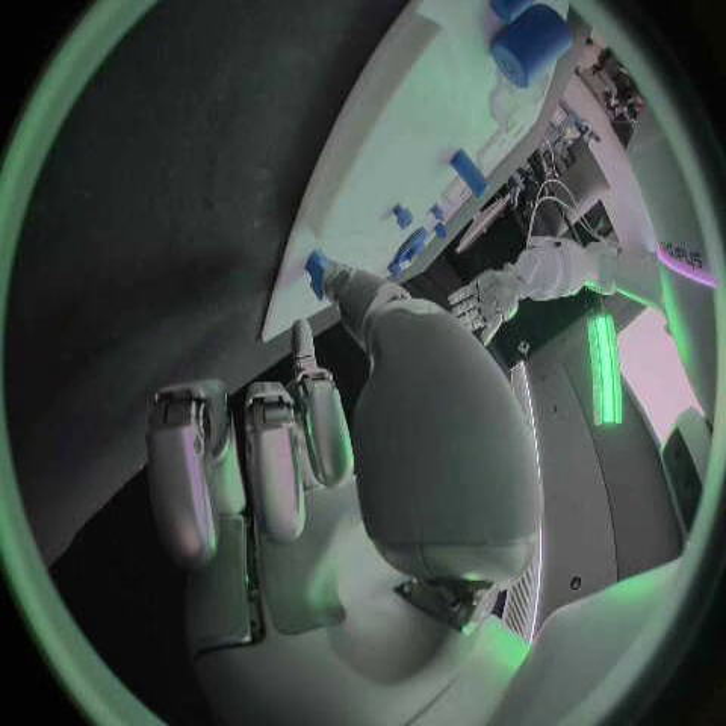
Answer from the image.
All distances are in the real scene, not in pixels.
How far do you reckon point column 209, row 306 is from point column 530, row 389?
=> 116.8in
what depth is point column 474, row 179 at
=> 4.9in
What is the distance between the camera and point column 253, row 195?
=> 2.9in
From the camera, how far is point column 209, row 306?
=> 4.1in
